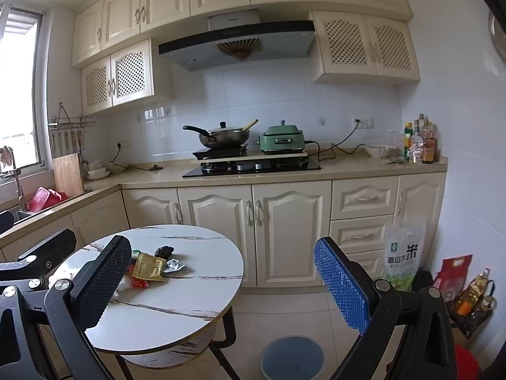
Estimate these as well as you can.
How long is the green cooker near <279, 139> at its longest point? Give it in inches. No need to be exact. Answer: approx. 8 inches
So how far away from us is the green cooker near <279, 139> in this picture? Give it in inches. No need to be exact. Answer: approx. 38 inches
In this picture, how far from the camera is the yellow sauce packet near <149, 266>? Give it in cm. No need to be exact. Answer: approx. 45 centimetres
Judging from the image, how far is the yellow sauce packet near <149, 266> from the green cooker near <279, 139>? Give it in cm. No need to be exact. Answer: approx. 78 centimetres
